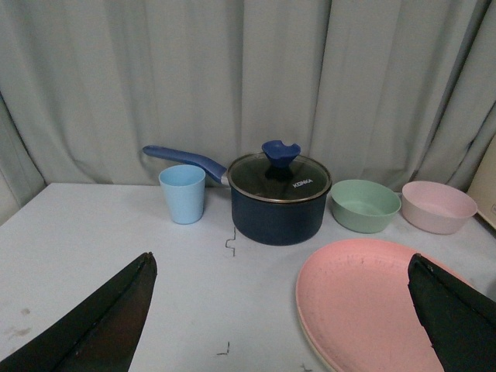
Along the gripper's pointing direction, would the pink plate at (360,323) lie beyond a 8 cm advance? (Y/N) Y
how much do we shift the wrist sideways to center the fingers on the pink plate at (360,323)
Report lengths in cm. right 12.5
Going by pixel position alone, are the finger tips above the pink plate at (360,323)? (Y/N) Y
